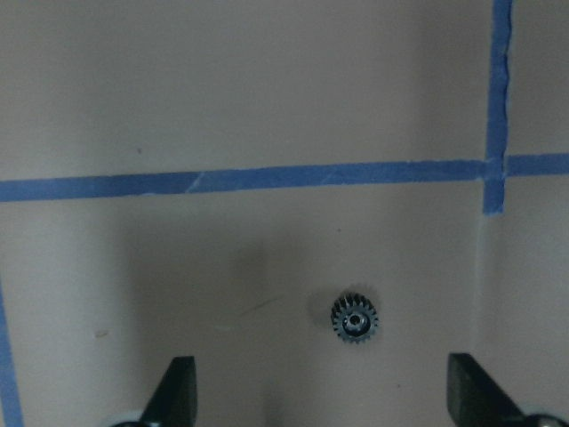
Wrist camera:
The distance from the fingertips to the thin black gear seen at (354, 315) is 45 mm.
